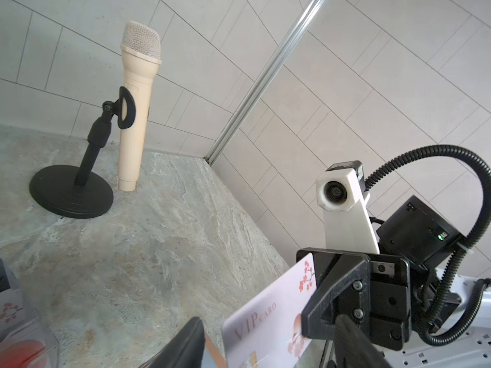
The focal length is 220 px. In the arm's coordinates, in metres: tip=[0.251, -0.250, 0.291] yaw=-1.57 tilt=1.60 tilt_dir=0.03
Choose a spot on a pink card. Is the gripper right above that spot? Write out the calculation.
Pink card: pixel (271, 319)
Spot straight below the gripper: (243, 347)
Offset right in the picture ≈ 0.012 m
Offset up in the picture ≈ 0.016 m
Picture right, in the arm's axes = (cos(yaw), sin(yaw)) = (cos(-1.57), sin(-1.57)) = (0.001, -1.000)
Picture up, in the arm's axes = (-sin(yaw), cos(yaw)) = (1.000, 0.001)
Move = offset right · picture right + offset up · picture up = 0.012 · (0.001, -1.000) + 0.016 · (1.000, 0.001) = (0.016, -0.012) m
Goal = tip + move = (0.251, -0.250) + (0.016, -0.012) = (0.267, -0.262) m
Distance to move = √(0.016² + (-0.012)²) = 0.02000 m
Lined up (within 0.02 m)? 0.02000 ≥ 0.02, so no
